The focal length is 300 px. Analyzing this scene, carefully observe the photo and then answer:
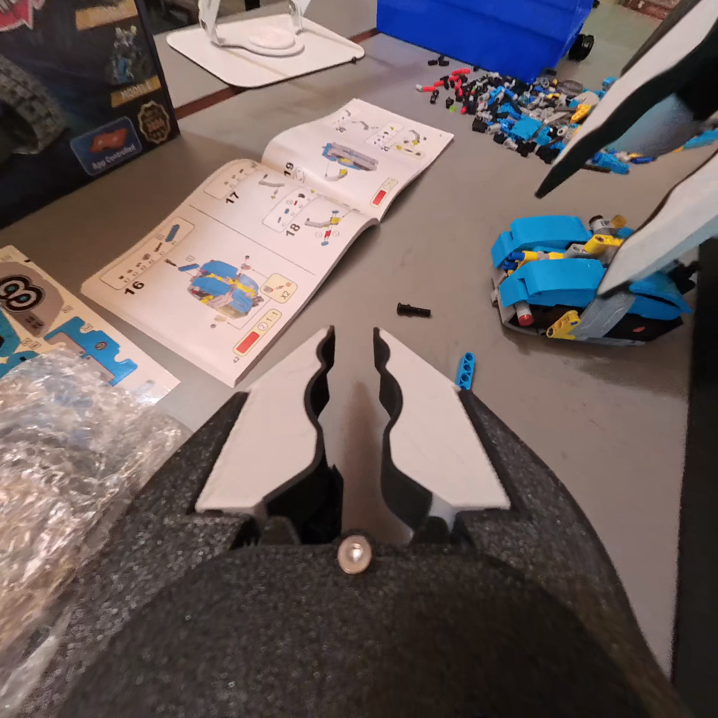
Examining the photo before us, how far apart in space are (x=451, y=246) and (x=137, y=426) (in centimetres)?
25.2

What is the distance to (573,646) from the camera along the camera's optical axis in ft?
0.137

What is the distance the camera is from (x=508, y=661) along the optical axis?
41 mm

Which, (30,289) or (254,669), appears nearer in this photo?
(254,669)

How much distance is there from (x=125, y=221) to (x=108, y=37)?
121 millimetres

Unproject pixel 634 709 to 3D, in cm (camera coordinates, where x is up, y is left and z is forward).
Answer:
(-4.3, -3.4, 3.7)

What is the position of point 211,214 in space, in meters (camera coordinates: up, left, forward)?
(0.109, 0.112, 0.228)

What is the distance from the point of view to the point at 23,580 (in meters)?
0.093

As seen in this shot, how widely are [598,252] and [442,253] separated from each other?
0.107 meters

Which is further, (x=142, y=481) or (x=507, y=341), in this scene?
(x=507, y=341)

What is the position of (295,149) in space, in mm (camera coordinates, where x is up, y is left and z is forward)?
(191, 58, 275)

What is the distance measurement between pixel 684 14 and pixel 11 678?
0.370 metres

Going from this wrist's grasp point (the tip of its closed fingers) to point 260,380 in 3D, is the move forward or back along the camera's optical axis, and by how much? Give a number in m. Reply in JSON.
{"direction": "back", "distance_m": 0.054}

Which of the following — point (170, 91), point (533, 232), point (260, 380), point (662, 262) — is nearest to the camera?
point (260, 380)

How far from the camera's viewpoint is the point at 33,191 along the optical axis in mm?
218

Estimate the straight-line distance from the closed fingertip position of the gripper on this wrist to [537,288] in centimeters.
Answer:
11.0

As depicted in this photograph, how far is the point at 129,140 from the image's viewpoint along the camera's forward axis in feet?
0.835

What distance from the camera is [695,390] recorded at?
0.670 ft

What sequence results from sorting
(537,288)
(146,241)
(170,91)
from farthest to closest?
(170,91)
(146,241)
(537,288)

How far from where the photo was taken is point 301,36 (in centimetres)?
43.2

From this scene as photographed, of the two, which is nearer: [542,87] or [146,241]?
[146,241]

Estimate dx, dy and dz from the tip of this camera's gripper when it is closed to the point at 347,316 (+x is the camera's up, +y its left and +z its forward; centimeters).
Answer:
(1.6, 0.8, 5.9)

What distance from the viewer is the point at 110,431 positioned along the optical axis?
0.132 m

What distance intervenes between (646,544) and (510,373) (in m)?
0.111

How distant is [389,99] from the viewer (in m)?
0.377

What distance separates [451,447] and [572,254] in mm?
178

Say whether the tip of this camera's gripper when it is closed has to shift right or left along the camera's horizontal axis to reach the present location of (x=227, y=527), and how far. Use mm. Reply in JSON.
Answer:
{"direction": "left", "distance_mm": 26}
